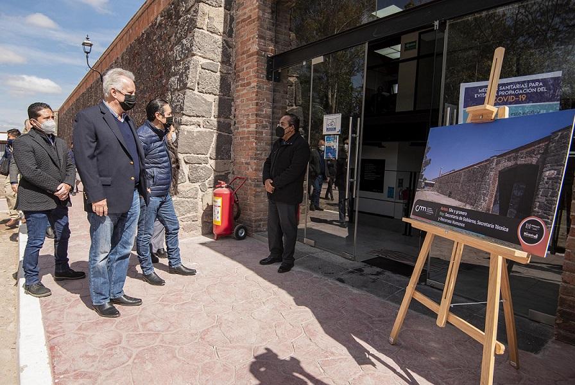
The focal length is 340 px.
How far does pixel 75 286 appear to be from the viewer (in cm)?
374

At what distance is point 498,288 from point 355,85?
12.0 feet

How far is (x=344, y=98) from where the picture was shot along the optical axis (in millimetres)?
5035

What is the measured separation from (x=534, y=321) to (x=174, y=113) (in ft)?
19.2

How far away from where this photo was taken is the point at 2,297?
3818 mm

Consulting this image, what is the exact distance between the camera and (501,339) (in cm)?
292

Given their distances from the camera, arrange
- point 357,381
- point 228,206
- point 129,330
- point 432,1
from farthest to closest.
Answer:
point 228,206, point 432,1, point 129,330, point 357,381

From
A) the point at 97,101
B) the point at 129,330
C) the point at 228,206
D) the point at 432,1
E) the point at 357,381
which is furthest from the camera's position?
the point at 97,101

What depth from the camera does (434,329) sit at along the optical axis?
3047 mm

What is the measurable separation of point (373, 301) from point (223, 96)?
176 inches

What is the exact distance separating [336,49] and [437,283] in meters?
3.43

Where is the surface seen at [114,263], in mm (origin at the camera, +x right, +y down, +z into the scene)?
(-1629, 665, 3201)

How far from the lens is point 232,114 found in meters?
6.42

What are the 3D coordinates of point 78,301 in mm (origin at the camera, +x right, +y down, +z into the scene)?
(-2088, 1084, 3396)

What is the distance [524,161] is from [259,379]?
2.20 metres

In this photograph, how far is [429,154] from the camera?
274cm

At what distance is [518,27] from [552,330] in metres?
2.87

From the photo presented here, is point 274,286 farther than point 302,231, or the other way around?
point 302,231

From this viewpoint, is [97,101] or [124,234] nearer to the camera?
[124,234]

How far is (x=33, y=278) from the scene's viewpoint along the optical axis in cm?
352

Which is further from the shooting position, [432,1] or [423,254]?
[432,1]

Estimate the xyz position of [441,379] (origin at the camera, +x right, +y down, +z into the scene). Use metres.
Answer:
(1.07, 1.30, 2.37)

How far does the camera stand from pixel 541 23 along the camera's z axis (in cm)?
325
